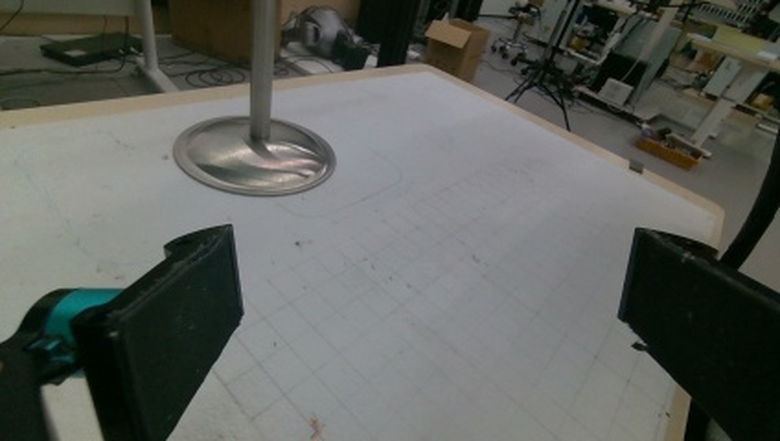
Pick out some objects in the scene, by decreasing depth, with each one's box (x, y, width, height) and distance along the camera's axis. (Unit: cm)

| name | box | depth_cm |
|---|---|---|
| black tripod | [506, 0, 73, 130] | 307.3 |
| cardboard box | [425, 18, 64, 63] | 257.5 |
| shallow wooden box | [637, 138, 64, 31] | 252.8 |
| cardboard box | [169, 0, 192, 64] | 202.8 |
| round metal stand | [173, 0, 162, 197] | 37.6 |

